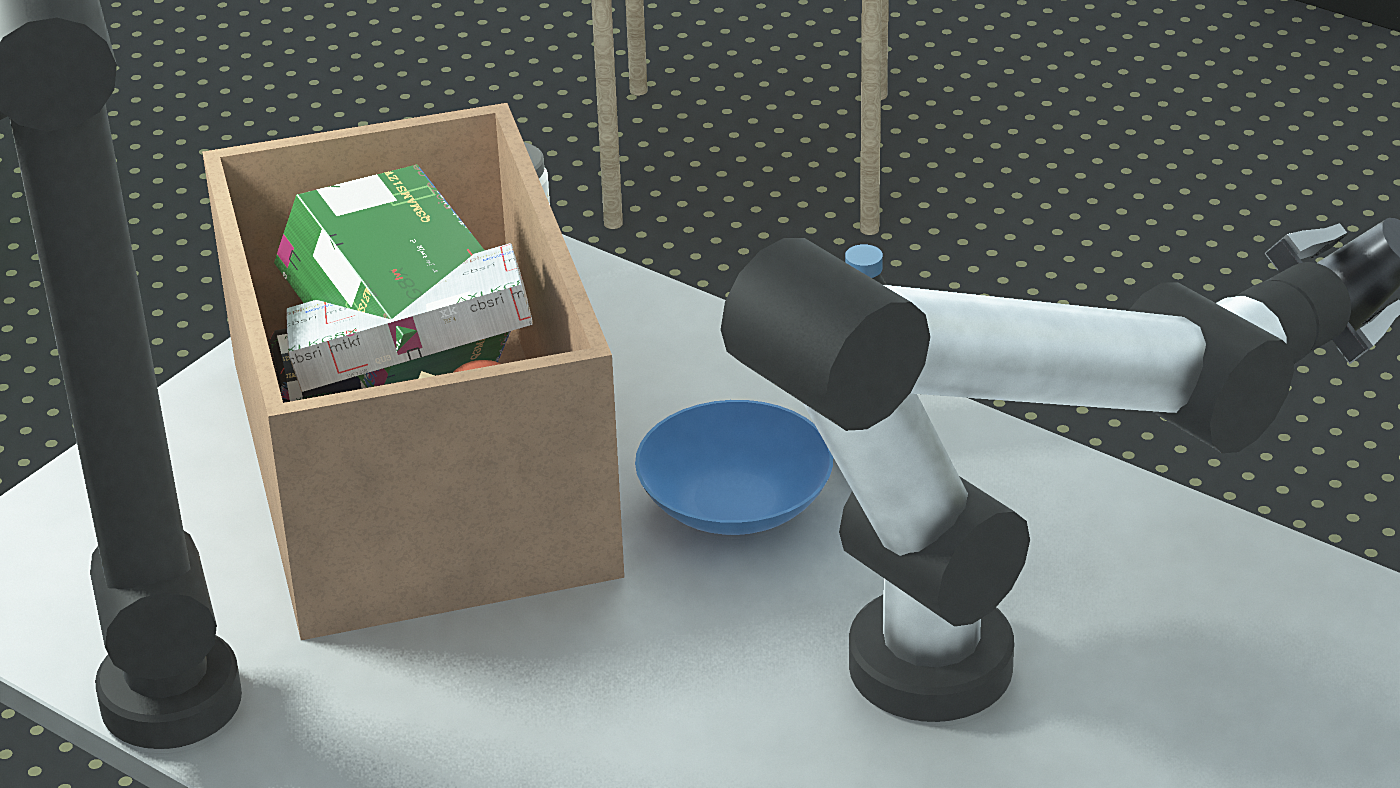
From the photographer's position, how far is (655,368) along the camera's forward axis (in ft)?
8.368

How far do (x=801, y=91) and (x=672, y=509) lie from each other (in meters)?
2.376

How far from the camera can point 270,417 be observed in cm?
214.7

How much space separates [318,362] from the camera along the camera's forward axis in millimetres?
2270

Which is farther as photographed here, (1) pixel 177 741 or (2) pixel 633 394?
(2) pixel 633 394

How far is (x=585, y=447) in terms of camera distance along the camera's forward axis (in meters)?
2.240

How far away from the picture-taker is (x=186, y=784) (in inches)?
84.87

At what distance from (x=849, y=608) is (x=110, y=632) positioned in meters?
0.572

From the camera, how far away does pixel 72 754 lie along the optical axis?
346.2cm

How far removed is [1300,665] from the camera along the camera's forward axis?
2.224 metres

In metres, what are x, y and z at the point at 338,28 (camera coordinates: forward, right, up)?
(4.824, -0.597, 0.603)

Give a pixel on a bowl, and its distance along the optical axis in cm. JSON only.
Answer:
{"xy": [733, 465], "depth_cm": 243.1}

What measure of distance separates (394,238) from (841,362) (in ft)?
1.845

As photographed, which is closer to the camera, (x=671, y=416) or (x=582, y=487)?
(x=582, y=487)

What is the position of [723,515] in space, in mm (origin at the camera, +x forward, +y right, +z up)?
(2380, 19, -99)

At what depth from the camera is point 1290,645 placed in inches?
88.30

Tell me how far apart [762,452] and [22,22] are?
824 millimetres
